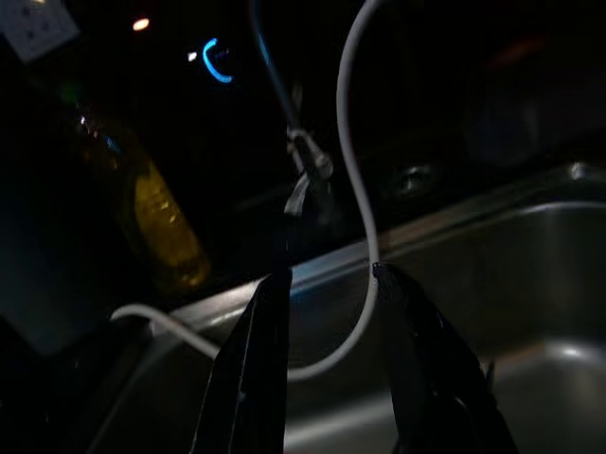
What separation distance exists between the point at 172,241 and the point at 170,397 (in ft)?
0.587

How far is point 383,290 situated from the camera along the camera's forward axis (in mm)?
101

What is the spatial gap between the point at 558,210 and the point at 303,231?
10.83 inches

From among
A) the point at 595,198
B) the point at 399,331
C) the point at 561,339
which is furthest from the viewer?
the point at 561,339

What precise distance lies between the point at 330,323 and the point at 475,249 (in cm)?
17.9

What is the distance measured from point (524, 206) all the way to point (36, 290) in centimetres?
53.2

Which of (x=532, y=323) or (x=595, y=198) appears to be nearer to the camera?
(x=595, y=198)

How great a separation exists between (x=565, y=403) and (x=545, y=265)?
143mm

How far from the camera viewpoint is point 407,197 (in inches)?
17.36

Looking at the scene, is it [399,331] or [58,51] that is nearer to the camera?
[399,331]

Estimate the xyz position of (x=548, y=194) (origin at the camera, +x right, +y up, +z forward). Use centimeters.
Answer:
(25.2, 2.6, 38.6)

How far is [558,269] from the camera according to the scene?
0.384m

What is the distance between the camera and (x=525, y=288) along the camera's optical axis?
16.08 inches

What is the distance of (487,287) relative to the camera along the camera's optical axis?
416mm

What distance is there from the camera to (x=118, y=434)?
35.1 centimetres

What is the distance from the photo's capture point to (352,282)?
0.423m

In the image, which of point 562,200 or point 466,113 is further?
point 466,113

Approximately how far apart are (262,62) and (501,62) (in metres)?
0.248

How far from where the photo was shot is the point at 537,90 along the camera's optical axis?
15.35 inches

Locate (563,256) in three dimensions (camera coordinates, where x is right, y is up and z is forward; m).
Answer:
(0.260, -0.037, 0.376)

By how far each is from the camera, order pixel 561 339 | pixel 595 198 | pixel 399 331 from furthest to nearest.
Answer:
1. pixel 561 339
2. pixel 595 198
3. pixel 399 331

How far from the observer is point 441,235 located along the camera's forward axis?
15.96 inches

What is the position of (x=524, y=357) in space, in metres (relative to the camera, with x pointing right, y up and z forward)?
(0.251, -0.156, 0.426)
